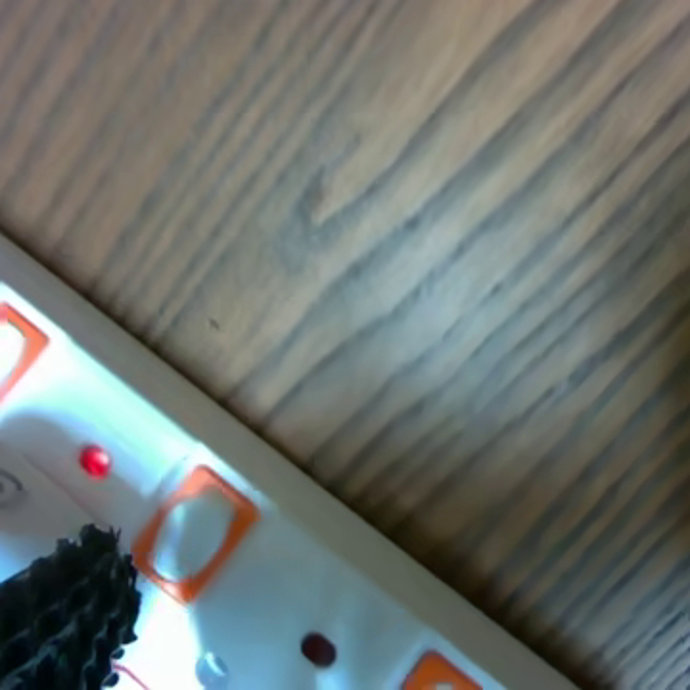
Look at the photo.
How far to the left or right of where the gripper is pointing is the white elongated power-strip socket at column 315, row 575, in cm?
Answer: left by 2 cm
